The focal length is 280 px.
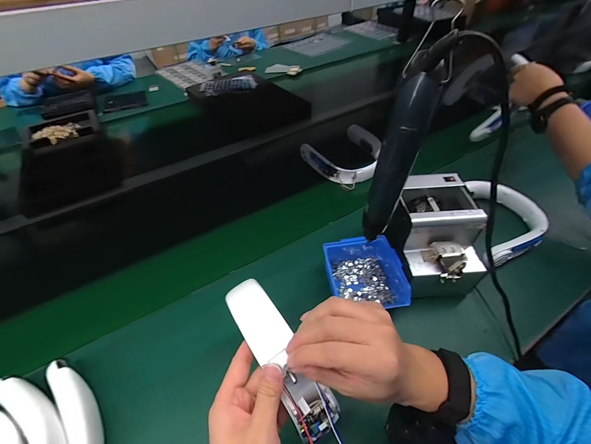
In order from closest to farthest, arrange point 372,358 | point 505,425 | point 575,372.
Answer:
point 372,358, point 505,425, point 575,372

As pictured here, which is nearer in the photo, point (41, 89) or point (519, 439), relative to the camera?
point (519, 439)

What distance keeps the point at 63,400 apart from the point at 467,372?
1.660 feet

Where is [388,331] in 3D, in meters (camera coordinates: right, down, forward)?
(0.079, 0.093, 0.237)

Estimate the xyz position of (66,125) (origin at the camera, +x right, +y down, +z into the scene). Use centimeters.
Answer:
(-80.8, -34.0, 98.6)

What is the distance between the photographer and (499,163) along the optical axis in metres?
0.891

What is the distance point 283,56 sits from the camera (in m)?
1.557

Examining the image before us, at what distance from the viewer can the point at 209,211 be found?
104.6cm

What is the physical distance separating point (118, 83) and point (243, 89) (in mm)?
616

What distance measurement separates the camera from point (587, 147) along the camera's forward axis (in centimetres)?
58.6

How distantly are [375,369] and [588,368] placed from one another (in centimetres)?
86.9

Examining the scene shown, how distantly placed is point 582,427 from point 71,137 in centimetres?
132.9

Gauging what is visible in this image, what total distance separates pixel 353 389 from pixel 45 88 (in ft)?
5.121

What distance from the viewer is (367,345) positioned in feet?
0.750

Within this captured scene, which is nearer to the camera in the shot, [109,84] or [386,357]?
[386,357]

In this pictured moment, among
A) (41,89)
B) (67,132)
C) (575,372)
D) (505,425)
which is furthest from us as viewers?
(41,89)

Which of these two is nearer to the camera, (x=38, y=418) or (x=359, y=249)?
(x=38, y=418)

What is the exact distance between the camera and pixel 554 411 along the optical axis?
0.272 m

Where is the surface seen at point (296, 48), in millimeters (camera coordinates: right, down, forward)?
(3, -1007, 1629)

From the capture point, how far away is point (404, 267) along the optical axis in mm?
479

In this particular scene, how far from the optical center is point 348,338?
233 millimetres

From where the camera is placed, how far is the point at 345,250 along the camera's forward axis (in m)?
0.582

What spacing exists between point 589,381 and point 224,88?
57.35 inches
